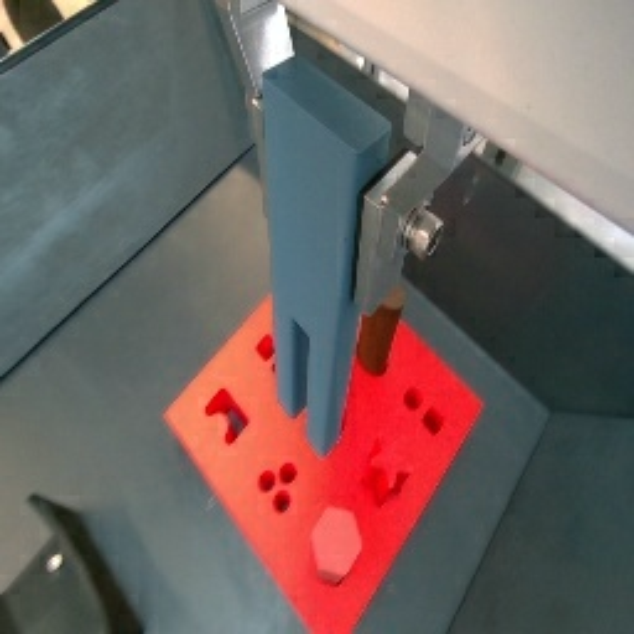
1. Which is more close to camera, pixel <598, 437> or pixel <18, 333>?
Pixel <598, 437>.
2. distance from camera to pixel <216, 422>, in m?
0.386 meters.
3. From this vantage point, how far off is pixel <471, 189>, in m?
0.403 meters.
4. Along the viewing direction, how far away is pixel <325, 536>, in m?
0.252 meters.
